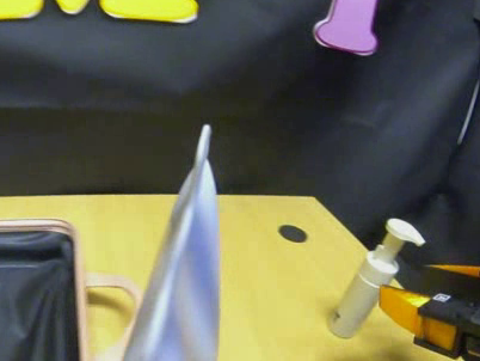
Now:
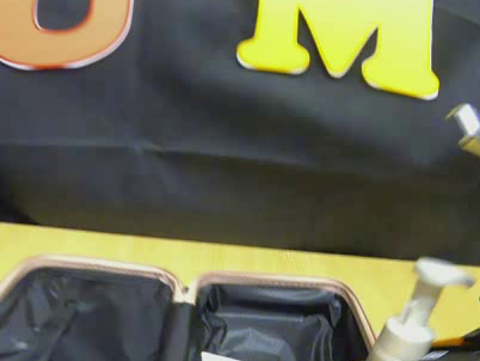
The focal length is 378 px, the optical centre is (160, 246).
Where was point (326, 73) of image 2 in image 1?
[61, 12]
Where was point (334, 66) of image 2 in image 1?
[69, 3]
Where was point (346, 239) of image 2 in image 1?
[108, 180]
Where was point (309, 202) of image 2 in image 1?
[56, 145]
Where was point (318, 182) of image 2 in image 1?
[60, 123]
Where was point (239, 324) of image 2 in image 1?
out of view
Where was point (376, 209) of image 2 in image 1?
[134, 145]
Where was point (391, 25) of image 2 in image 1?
out of view
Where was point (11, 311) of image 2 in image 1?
out of view
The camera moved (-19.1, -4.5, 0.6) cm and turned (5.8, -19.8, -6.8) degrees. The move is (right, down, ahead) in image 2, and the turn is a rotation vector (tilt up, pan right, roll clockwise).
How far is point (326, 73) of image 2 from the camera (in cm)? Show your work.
In image 1: (61, 12)
Lens distortion: too large to triangulate
Estimated depth: about 47.0 cm
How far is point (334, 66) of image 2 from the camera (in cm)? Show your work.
In image 1: (69, 3)
Lens distortion: too large to triangulate
Estimated depth: about 45.9 cm
